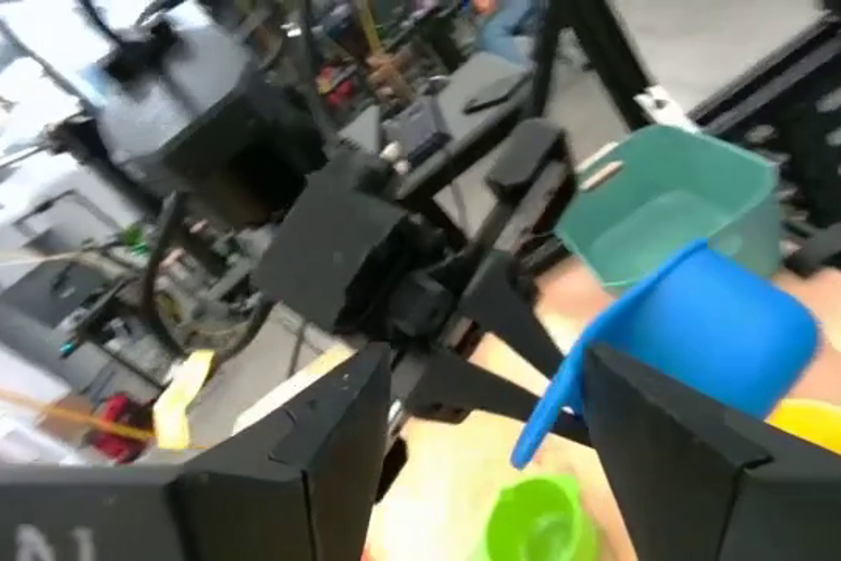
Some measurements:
Operator: To reach the green cup near (542, 529), which vertical direction in the picture must the yellow cup near (818, 421) travel?
(1) down
(2) up
Robot: 1
Operator: To bring the green cup near (542, 529) to the yellow cup near (818, 421), should the robot move it toward the left or the right side of the image?
(1) left
(2) right
Robot: 2
Operator: Would the fingertips stop short of being level with the yellow cup near (818, 421) if the gripper moved 0.07 m the way it points?
(1) No
(2) Yes
Robot: 2
